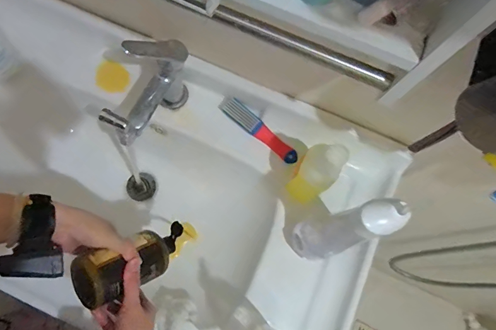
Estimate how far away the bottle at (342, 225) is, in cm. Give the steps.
Endpoints: (289, 246), (410, 209)
True size ~ 16.9 cm
Size in pixels = sqrt((410 - 289)**2 + (246 - 209)**2) = 127 px
Focal length ~ 380 px
Depth = focal length * true size / size in pixels = 380 * 16.9 / 127 = 50.6 cm
